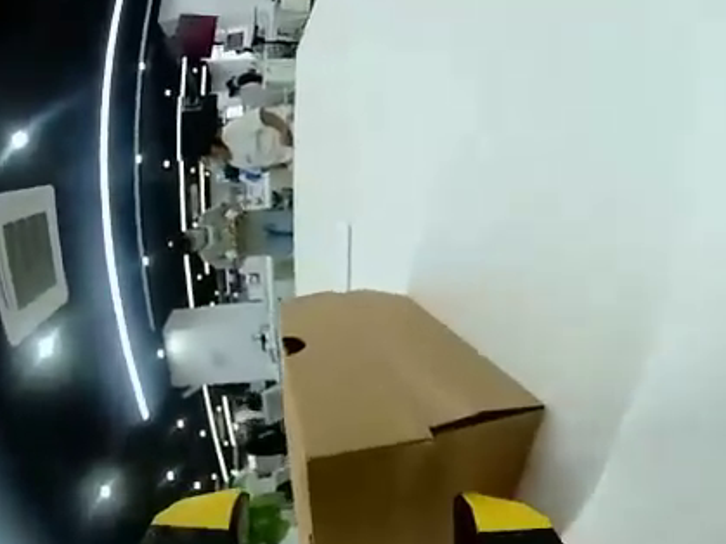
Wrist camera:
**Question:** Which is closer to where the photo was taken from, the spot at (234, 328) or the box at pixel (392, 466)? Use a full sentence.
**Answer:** Checking the spot at (234, 328) against the box at pixel (392, 466), the one with less depth is the box at pixel (392, 466).

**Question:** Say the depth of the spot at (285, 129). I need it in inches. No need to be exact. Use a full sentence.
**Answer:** The spot at (285, 129) has a depth from the camera of 92 in.

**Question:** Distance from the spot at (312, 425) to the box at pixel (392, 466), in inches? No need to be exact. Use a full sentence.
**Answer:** Taking depth into account, the box at pixel (392, 466) and the spot at (312, 425) are 1 in apart.

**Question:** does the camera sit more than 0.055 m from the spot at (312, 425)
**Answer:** Yes.

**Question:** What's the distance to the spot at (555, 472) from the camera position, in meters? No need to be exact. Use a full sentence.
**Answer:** The spot at (555, 472) appears at a camera distance of 0.11 m.

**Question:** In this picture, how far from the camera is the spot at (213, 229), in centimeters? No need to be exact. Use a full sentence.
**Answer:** The range from the camera to the spot at (213, 229) is 277 cm.

